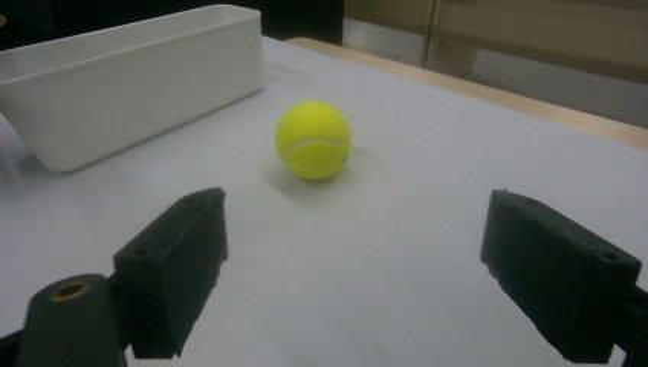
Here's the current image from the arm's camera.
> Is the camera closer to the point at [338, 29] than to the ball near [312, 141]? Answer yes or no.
no
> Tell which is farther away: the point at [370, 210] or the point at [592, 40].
The point at [592, 40] is further.
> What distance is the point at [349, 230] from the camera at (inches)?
Approximately 10.1 inches.
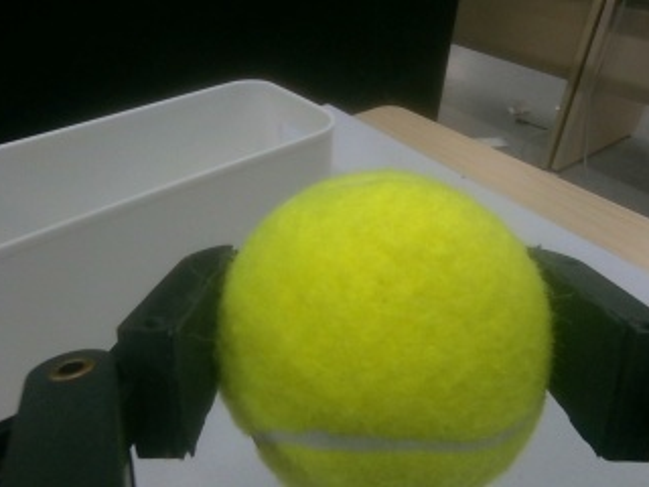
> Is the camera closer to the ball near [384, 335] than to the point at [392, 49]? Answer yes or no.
yes
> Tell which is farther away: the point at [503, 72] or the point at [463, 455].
The point at [503, 72] is further.
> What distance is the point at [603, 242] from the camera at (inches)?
Approximately 13.4 inches.
